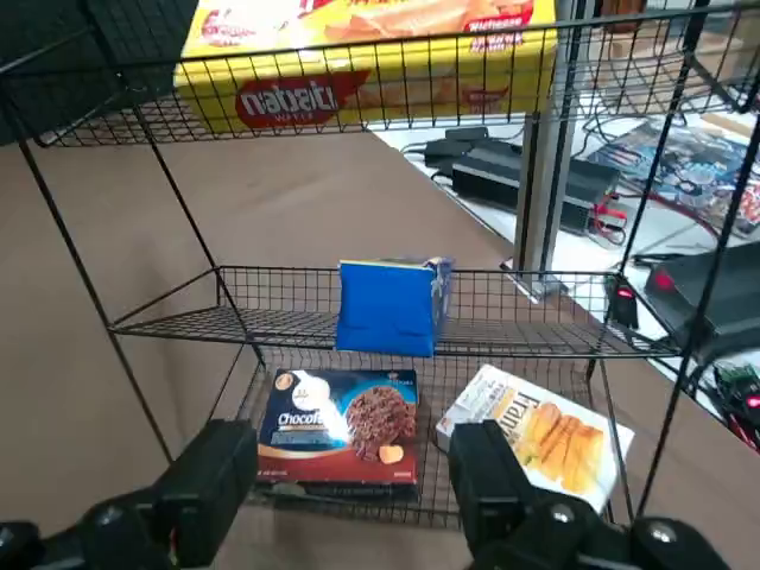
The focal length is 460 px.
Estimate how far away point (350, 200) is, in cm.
84.8
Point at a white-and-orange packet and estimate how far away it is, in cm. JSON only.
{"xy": [540, 437], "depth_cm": 42.9}
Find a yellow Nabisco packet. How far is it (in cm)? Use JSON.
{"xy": [367, 70], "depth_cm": 22.4}
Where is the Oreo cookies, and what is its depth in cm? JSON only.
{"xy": [387, 308], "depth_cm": 26.4}
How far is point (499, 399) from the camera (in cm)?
46.8
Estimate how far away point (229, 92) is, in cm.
24.3
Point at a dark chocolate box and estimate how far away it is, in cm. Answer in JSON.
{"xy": [337, 430], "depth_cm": 44.8}
